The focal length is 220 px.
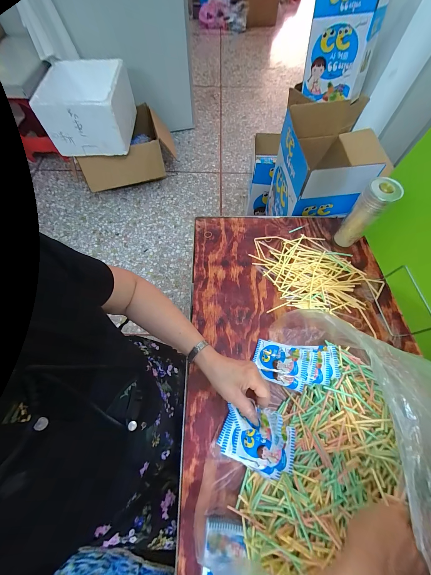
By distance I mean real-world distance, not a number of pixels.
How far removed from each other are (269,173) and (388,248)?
582mm

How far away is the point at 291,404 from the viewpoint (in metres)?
0.462

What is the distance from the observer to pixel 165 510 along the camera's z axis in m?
0.423

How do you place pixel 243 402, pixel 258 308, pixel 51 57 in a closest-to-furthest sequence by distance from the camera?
pixel 243 402
pixel 258 308
pixel 51 57

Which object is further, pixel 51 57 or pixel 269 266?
pixel 51 57

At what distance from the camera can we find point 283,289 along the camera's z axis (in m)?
0.569

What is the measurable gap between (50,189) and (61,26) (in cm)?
98.0

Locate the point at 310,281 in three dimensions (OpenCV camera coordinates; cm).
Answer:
(24.3, -1.5, 57.1)

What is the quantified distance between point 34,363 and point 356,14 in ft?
5.639

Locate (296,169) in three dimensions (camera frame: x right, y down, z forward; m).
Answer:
(0.254, -0.372, 0.702)

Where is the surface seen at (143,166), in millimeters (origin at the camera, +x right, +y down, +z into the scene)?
(-467, -785, 1454)

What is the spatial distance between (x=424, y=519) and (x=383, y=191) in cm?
51.1

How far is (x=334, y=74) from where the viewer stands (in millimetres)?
1197

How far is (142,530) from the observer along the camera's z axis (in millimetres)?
406

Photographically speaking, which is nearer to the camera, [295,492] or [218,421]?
[295,492]

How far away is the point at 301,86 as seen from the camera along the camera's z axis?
132.1 cm

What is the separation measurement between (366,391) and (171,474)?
0.429 meters

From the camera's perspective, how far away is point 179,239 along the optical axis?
4.693 ft

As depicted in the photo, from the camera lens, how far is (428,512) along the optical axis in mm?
209

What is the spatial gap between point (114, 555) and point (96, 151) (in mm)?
1716

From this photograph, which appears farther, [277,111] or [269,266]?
[277,111]

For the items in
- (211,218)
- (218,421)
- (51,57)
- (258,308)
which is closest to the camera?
(218,421)

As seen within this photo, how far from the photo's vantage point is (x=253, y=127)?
1.823m
